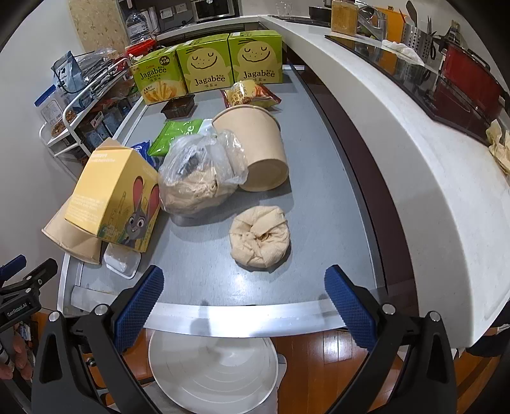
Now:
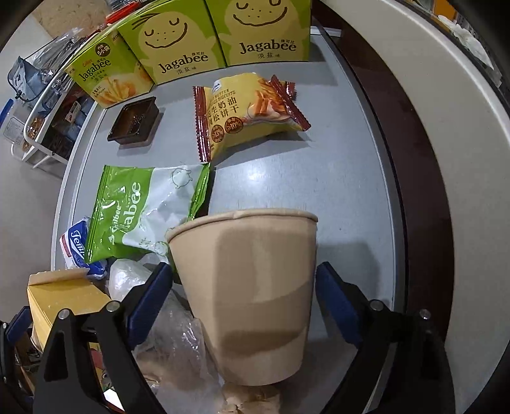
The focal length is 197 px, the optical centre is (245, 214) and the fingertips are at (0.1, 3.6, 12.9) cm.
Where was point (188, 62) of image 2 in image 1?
[213, 81]
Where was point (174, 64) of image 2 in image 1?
[204, 80]
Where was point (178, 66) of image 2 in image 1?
[206, 82]
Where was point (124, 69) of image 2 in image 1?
[173, 77]
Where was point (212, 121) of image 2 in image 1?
[234, 100]
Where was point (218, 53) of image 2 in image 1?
[231, 76]
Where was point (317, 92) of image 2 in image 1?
[286, 95]
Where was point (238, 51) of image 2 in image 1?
[242, 76]
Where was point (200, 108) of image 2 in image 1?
[225, 96]
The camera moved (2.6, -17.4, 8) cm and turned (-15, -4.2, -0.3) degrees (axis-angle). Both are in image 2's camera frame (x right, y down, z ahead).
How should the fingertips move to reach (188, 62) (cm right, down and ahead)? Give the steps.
Match in image 1: (213, 81)
Lens distortion: too large to triangulate
Depth by eye ~ 17.9 cm
Right of the camera ~ -6.9 cm
Down from the camera ~ -18.4 cm
From the fingertips = (right, down, depth) - fingertips = (-6.9, -18.4, 17.9) - (0.1, 3.6, 12.9) = (-7.0, -22.0, 5.0) cm
Is that point where the fingertips would close? no
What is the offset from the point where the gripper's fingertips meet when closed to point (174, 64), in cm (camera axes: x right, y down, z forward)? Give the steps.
Match in image 1: (204, 80)
Lens distortion: too large to triangulate
Depth by eye ~ 17.8 cm
Right of the camera ~ -8.7 cm
Down from the camera ~ -18.5 cm
From the fingertips = (right, down, depth) - fingertips = (-8.7, -18.5, 17.8) - (0.1, 3.6, 12.9) = (-8.8, -22.1, 4.9) cm
Is that point where the fingertips would close? no
